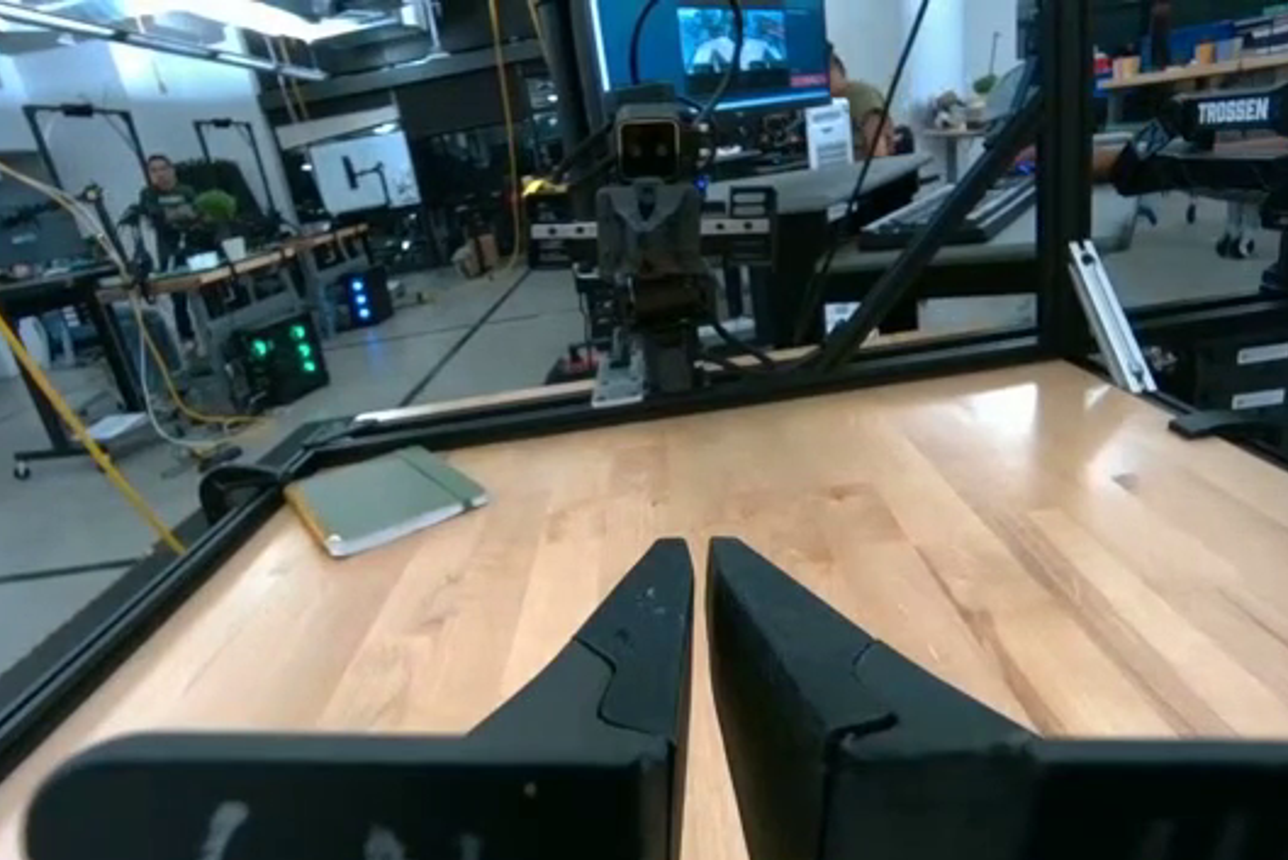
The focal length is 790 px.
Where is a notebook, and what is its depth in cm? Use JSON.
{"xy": [364, 503], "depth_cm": 65.4}
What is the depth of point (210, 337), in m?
4.481
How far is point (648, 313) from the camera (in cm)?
73.8
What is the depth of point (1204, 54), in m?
3.661
